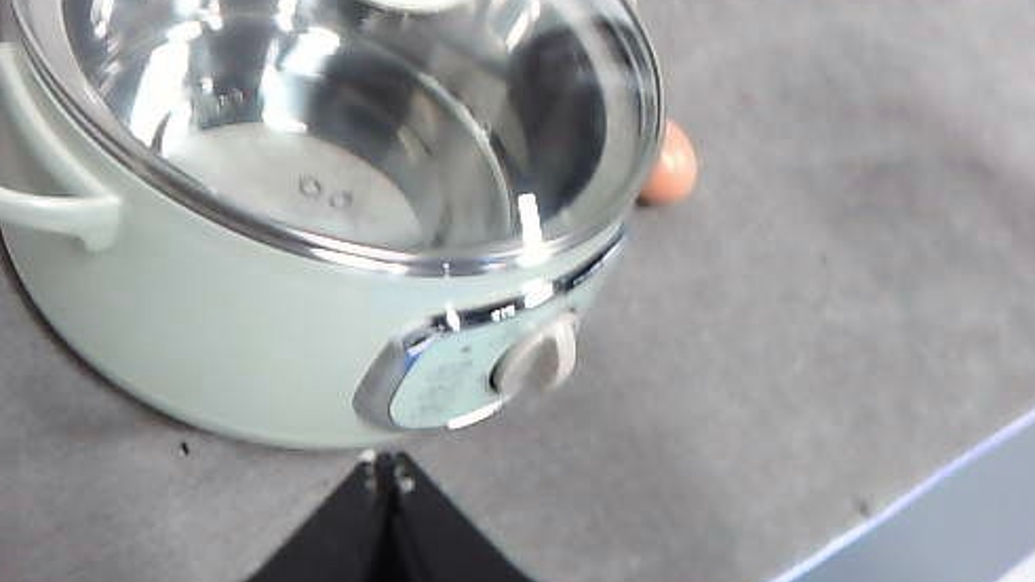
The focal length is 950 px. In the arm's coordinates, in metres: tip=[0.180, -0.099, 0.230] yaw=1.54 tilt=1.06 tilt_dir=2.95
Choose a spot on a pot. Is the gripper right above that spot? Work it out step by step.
Pot: pixel (325, 112)
Going straight down, the gripper lands: below the image
Offset right in the image ≈ 0.024 m
Offset up in the image ≈ 0.300 m
Image right, in the arm's axes = (cos(yaw), sin(yaw)) = (cos(1.54), sin(1.54)) = (0.031, 1.000)
Image up, in the arm's axes = (-sin(yaw), cos(yaw)) = (-1.000, 0.031)
Move = offset right × image right + offset up × image up = 0.024 × (0.031, 1.000) + 0.300 × (-1.000, 0.031) = (-0.299, 0.033) m
New position = tip + move = (0.180, -0.099) + (-0.299, 0.033) = (-0.119, -0.066) m
Distance to move = √((-0.299)² + 0.033²) = 0.301 m
Lined up (within 0.02 m)? 0.301 ≥ 0.02, so no
